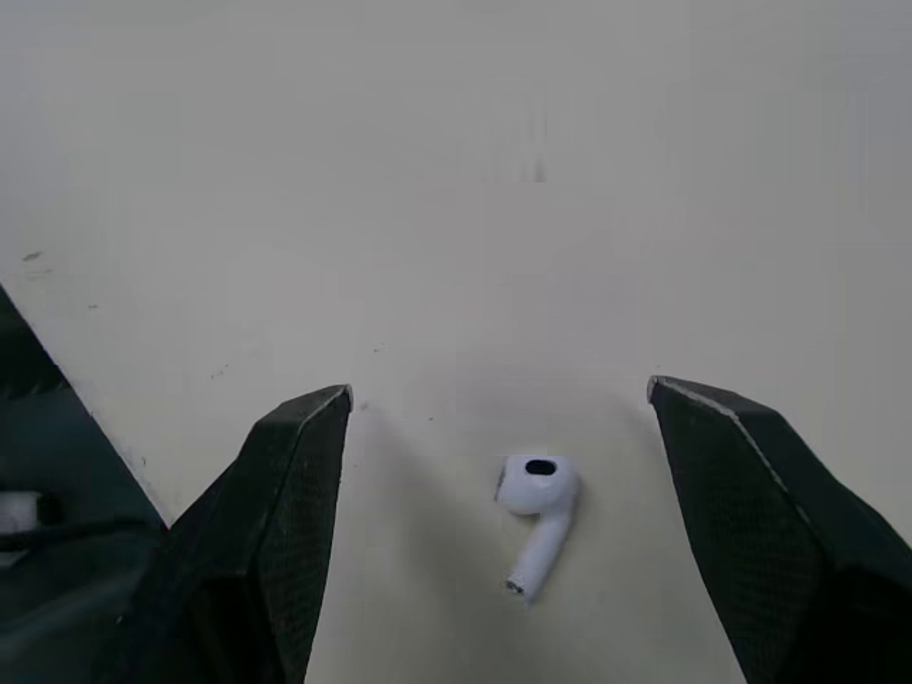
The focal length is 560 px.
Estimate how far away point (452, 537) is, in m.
0.117
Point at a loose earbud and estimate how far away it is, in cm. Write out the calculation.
Position in the image: (537, 503)
Endpoints: (537, 455), (537, 594)
Span in the image = 594 - 455 = 139 px
True span ~ 2.8 cm
Distance from the camera = focal length * true span / span in the image = 560 * 2.8 / 139 = 11.3 cm
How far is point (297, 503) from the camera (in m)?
0.070
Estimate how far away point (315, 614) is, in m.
0.077
